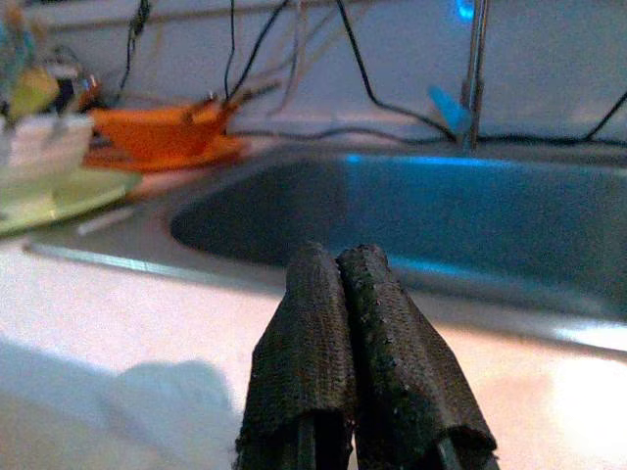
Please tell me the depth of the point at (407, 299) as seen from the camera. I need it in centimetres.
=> Roughly 7.5 cm
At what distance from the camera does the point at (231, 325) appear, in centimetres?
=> Roughly 17.1 cm
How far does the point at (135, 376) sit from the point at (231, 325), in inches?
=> Roughly 1.6 in
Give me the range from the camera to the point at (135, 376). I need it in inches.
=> Roughly 5.8 in
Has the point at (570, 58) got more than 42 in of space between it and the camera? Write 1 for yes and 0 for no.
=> 0
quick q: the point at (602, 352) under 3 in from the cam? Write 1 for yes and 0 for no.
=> 0
